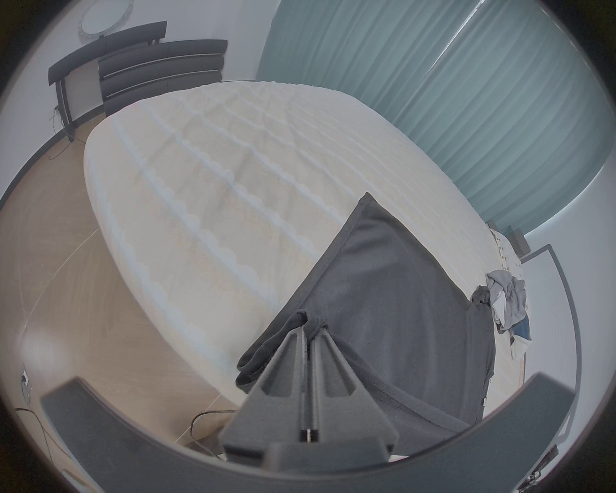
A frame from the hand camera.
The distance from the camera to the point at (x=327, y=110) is 51 cm.
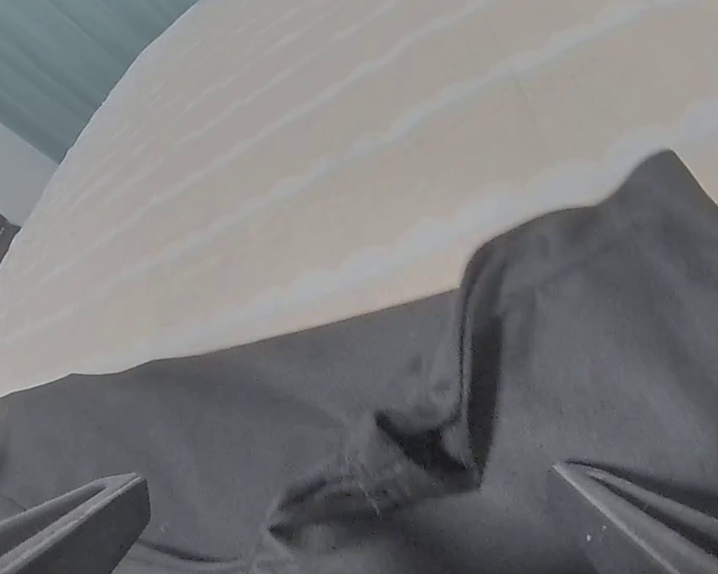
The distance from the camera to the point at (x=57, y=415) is 27 cm.
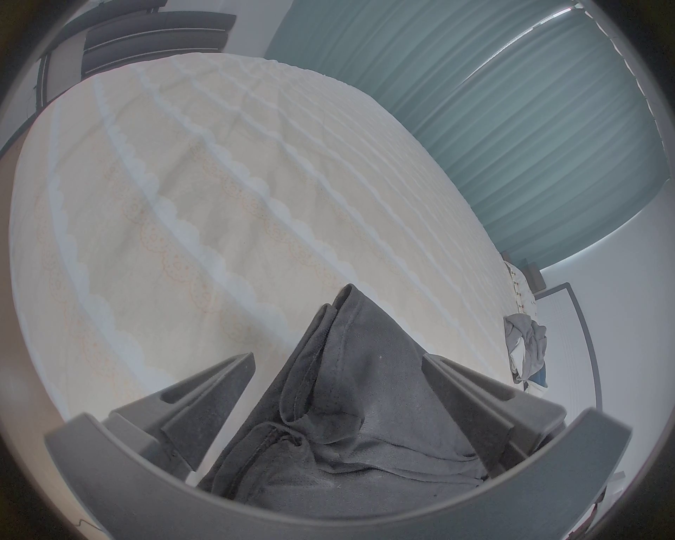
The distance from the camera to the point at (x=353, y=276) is 18 cm.
